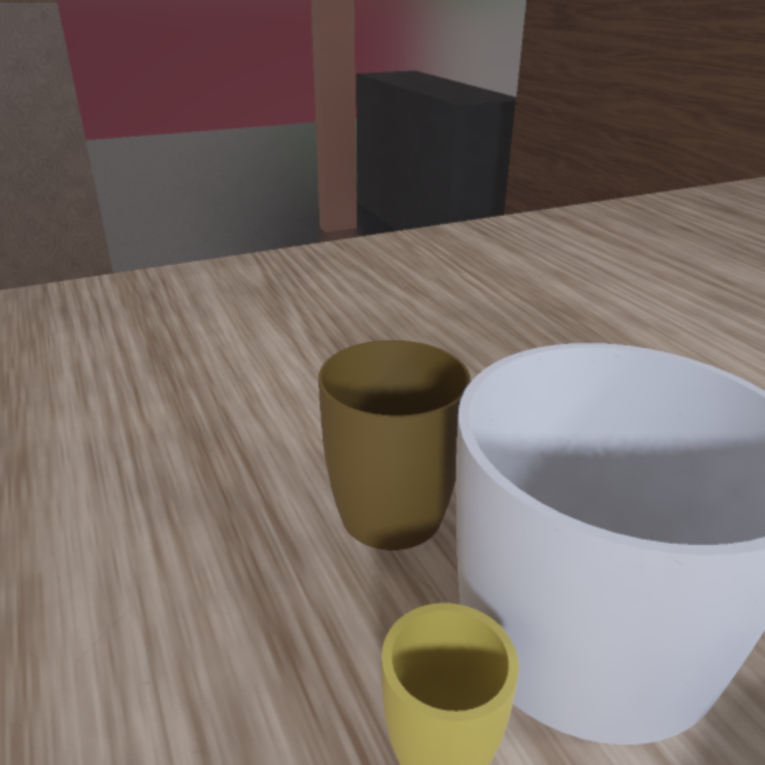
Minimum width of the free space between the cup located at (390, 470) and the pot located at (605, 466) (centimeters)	1.4
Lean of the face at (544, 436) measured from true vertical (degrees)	4
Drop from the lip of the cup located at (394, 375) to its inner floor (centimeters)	9.2
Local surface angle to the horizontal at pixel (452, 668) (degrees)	83
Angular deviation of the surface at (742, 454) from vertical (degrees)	2
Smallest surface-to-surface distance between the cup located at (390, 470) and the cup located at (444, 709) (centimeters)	8.2
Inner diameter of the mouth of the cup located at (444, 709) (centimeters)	4.3
